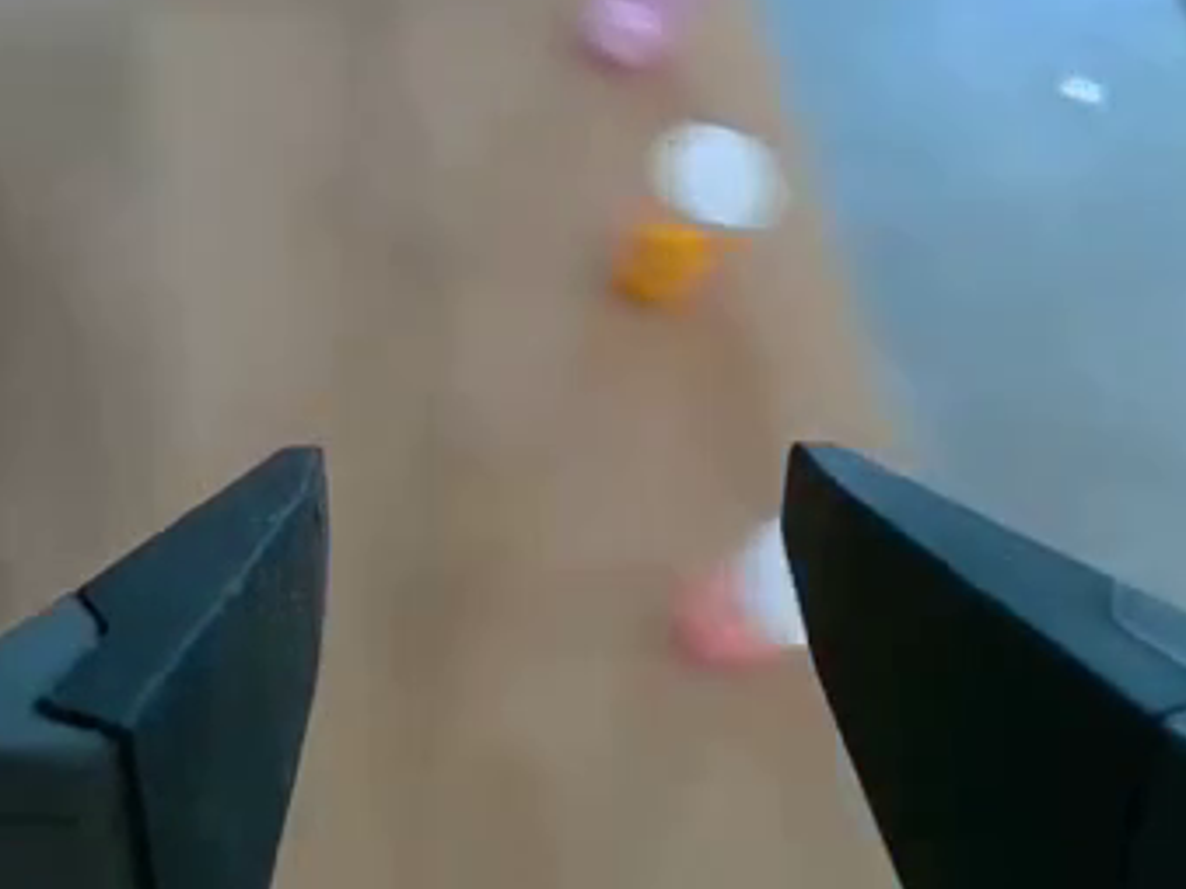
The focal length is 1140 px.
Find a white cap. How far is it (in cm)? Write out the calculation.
Pixel: (711, 169)
Endpoints: (717, 127), (717, 229)
Apparent span = 229 − 127 = 102 px
True span ≈ 2.5 cm
Depth = focal length × true span ÷ apparent span = 1140 × 2.5 ÷ 102 = 27.9 cm
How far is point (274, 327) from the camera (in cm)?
30.5
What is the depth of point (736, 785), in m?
0.279
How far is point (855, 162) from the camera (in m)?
1.464
